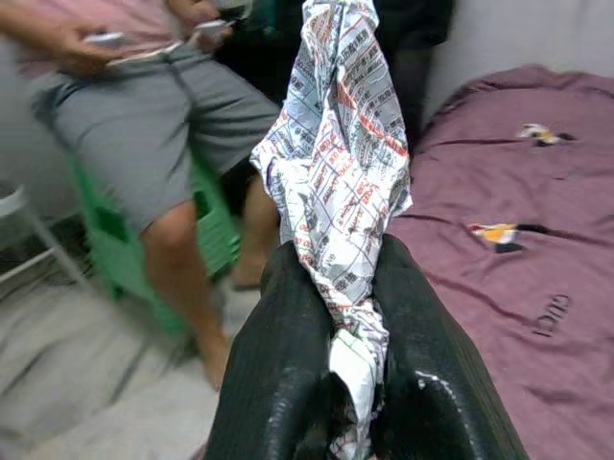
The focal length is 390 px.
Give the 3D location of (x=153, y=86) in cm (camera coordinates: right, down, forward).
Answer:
(-31.3, -28.9, 80.0)

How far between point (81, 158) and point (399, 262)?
2.592 ft

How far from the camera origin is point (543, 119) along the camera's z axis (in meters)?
0.986

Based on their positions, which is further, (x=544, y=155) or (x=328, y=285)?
(x=544, y=155)

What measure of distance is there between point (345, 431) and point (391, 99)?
70 mm

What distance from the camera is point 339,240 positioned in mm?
68

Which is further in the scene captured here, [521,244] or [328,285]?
[521,244]

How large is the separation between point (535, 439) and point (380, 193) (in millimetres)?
400

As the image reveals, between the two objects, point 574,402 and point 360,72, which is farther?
point 574,402

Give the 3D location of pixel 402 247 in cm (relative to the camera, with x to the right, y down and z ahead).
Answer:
(1.9, 0.4, 7.7)

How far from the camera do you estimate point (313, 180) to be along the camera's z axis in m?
0.076

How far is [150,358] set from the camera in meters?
1.019

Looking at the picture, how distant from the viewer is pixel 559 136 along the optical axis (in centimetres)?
94.6

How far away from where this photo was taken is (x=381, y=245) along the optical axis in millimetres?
75

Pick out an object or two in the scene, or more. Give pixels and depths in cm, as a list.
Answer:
- crumpled printed paper wrapper [338, 163]: 7.7 cm

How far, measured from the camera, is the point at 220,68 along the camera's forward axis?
0.922 m

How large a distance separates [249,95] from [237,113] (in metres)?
0.059

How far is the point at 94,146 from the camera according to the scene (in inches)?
27.69
